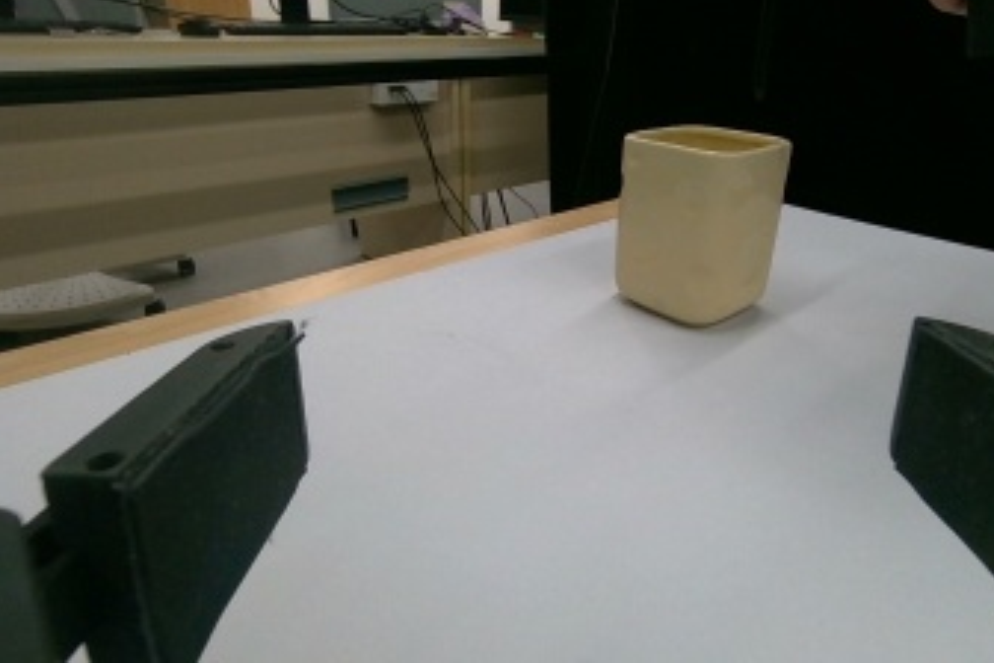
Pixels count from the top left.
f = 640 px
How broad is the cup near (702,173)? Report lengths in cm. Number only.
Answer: 9.4
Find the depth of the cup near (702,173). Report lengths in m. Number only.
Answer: 0.356
